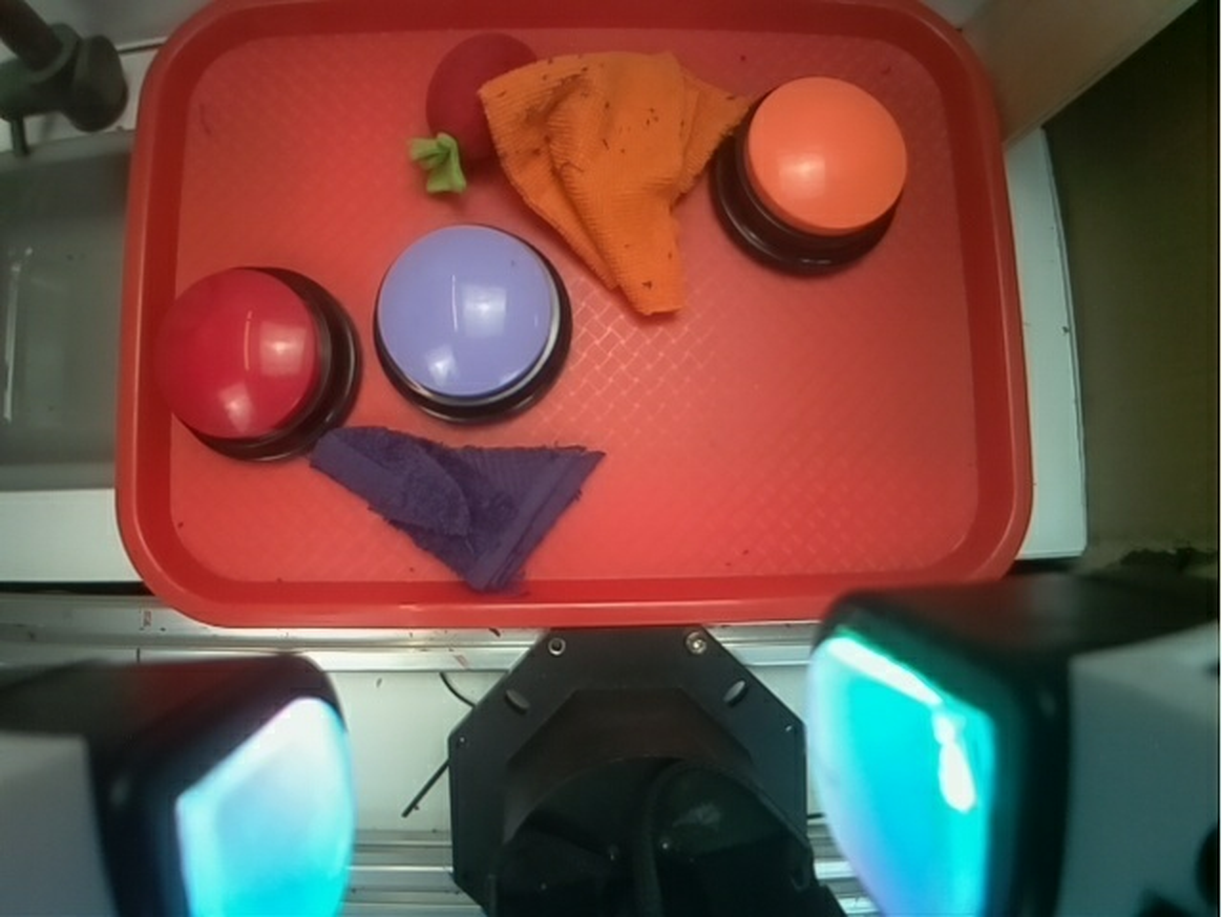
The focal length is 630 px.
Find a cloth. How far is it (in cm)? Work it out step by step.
Location: (608, 165)
Endpoints: (487, 128), (684, 194)
Apparent size = √((684 - 487)² + (194 - 128)²) = 208 px
Real size ≈ 9.0 cm
Depth = focal length · real size / apparent size = 630 · 9.0 / 208 = 27.3 cm
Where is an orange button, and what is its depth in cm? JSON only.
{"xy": [825, 157], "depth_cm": 25.9}
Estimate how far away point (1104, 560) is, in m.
0.290
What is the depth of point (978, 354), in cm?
29.4
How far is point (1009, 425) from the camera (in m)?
0.282
